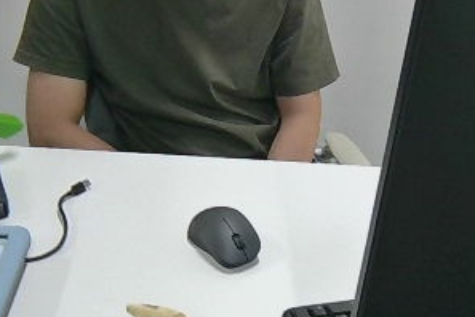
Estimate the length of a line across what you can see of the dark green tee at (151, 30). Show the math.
Real span ≈ 49.8 cm
Edges: (24, 24), (328, 39)
Span in pixels = √((328 - 24)² + (39 - 24)²) = 304 px
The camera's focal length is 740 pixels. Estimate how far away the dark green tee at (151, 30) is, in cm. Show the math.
Depth = focal length · real span / span in pixels = 740 · 49.8 / 304 = 121.2 cm
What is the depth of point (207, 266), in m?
0.848
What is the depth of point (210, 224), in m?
0.873
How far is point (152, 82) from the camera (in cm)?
123.2
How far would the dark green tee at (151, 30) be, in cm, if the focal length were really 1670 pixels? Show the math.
Depth = focal length · real span / span in pixels = 1670 · 49.8 / 304 = 273.6 cm
